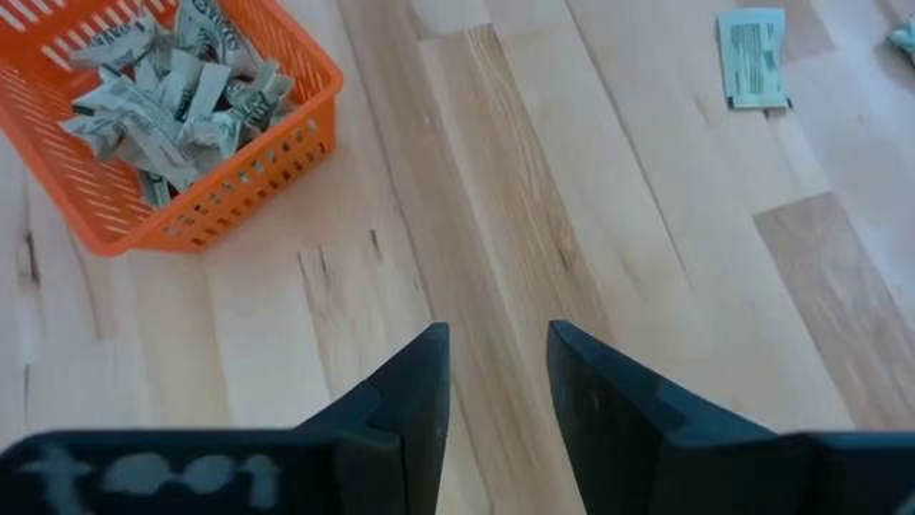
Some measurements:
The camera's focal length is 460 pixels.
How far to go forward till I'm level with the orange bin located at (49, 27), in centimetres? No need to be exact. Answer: About 15cm, forward only.
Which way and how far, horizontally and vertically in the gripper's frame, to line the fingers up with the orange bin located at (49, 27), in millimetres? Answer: To line the gripper up with the orange bin located at (49, 27) in its own frame, it should move 210mm to the left and 86mm up.
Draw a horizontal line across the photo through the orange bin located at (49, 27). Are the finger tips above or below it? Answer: In the photo, the finger tips are below the orange bin located at (49, 27).
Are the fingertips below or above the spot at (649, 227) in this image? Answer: The fingertips appear below the spot at (649, 227) in the image.
